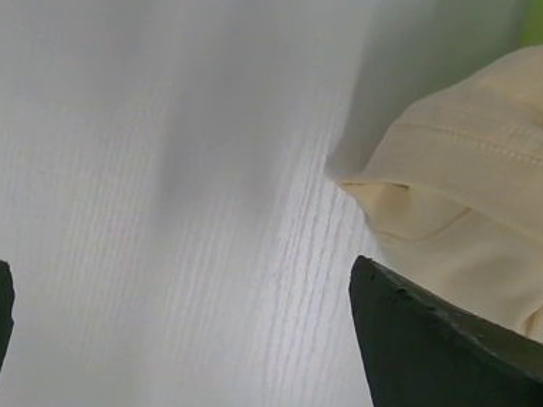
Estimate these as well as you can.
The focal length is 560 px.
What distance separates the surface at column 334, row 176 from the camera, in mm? The camera is 282 millimeters from the surface at column 334, row 176.
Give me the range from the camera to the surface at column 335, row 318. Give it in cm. It's 29.5 centimeters away.
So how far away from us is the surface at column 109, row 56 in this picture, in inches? 10.3 inches.
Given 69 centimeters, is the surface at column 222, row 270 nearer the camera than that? yes
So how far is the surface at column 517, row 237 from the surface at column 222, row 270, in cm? 13.8 centimeters or so.
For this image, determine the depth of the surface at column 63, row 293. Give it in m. Somewhere near 0.279 meters.
